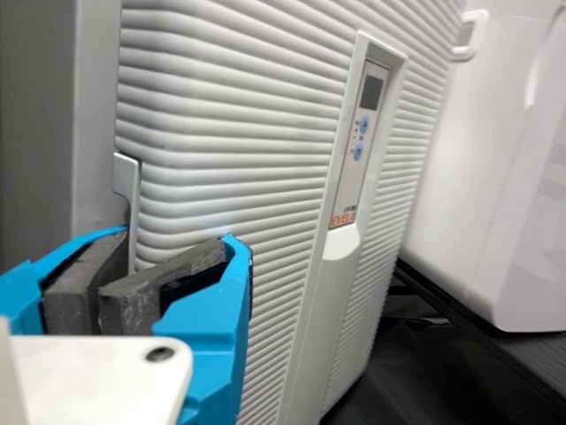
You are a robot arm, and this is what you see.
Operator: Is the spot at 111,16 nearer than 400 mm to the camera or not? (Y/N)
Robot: Y.
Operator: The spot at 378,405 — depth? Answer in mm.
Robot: 446 mm, roughly.
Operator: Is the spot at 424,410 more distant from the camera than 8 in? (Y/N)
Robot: Y.
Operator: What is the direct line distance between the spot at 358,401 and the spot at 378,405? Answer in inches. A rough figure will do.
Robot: roughly 1 in
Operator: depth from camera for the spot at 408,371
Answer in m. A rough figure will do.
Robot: That's 0.50 m.
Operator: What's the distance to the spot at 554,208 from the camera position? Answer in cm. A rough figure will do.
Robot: About 34 cm from the camera.
